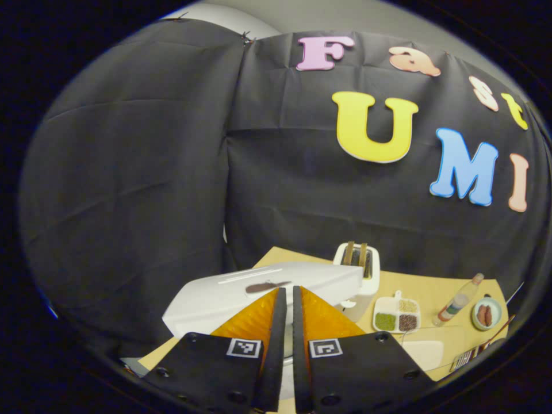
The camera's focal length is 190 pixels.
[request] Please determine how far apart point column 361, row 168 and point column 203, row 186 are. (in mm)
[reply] 699
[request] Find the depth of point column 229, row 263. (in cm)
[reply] 105.9
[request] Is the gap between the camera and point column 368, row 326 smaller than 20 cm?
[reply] nope
